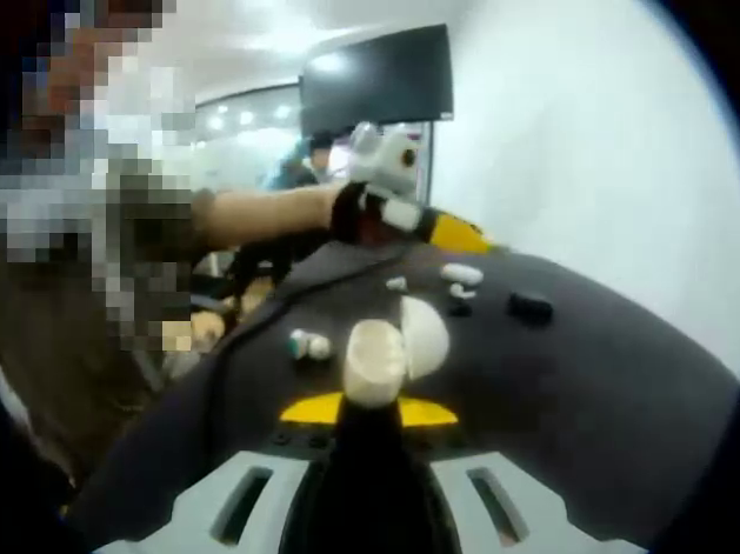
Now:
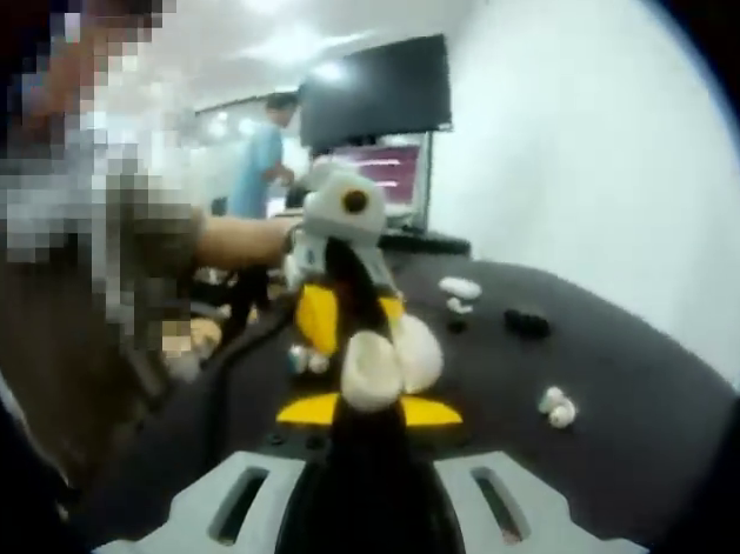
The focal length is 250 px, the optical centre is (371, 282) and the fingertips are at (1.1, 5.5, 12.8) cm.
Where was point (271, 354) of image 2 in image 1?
[271, 339]
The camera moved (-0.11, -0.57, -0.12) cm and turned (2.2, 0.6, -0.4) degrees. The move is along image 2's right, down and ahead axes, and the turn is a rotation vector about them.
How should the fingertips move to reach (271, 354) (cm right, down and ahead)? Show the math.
Same point in image 1: (271, 339)
Lens distortion: small
Without the rotation = (271, 339) rotated by (-2.2, -0.6, 0.4) degrees = (267, 349)
Shift in y = 349 - 354 = -5 px, too small to triangulate
Estimated depth ≈ 17.8 cm
Right of the camera ≈ -7.8 cm
Down from the camera ≈ 5.6 cm
Offset = (right, down, depth) - fingertips = (-7.8, 5.6, 17.8) - (1.1, 5.5, 12.8) = (-8.9, 0.1, 5.0) cm
Is that point where the fingertips would close? no
